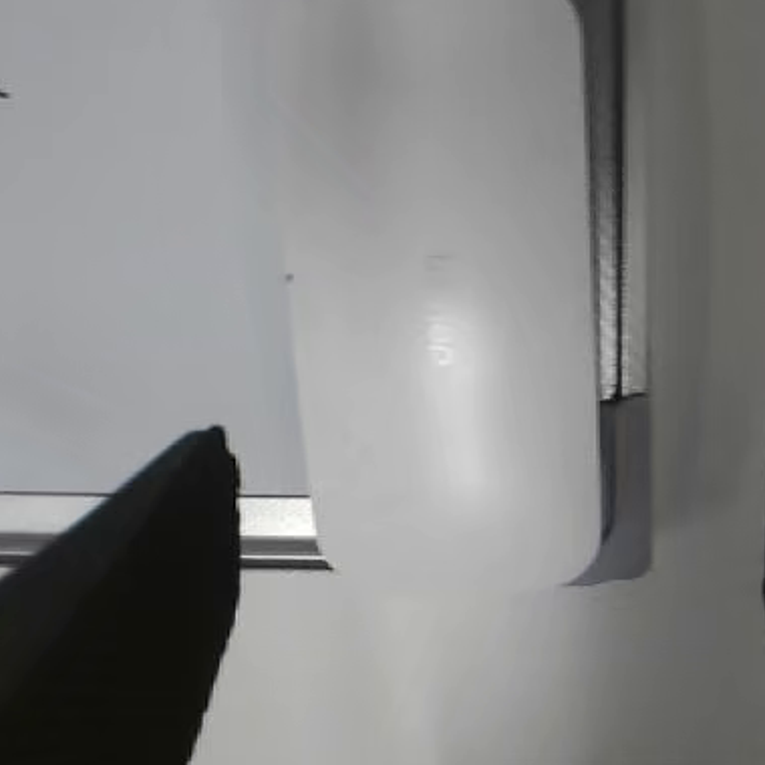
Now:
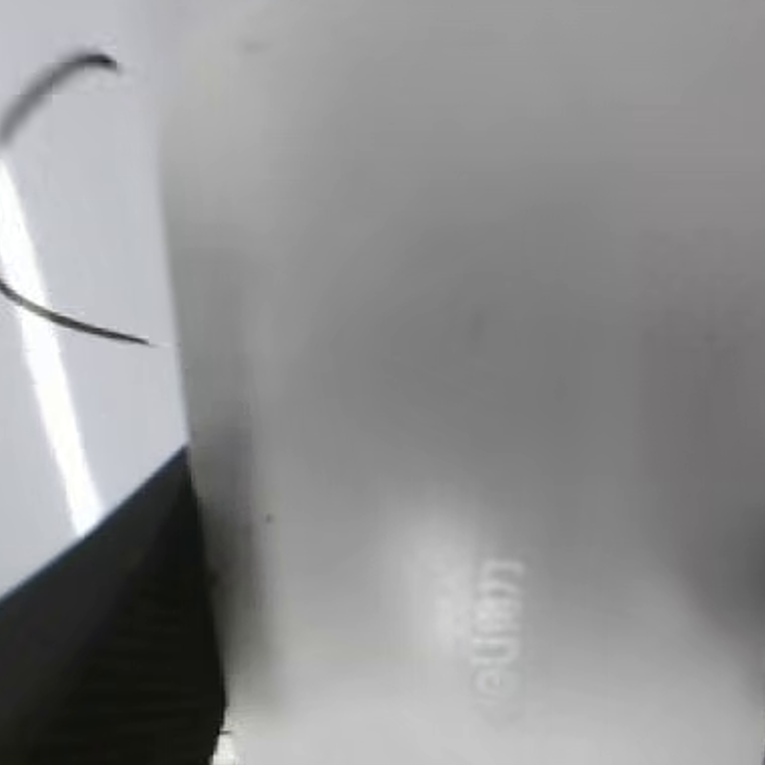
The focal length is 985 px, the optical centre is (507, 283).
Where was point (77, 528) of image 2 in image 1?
out of view
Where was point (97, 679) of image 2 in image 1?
on the gripper
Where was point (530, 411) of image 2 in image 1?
out of view
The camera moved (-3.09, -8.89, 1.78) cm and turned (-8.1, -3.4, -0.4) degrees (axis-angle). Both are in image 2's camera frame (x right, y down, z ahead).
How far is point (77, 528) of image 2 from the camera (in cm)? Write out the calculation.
In image 1: out of view, so can't triangulate
Depth by eye ≈ 23.1 cm
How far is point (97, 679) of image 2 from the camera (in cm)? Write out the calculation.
In image 1: it moves with the camera, so can't triangulate
Depth by eye ≈ 7.4 cm
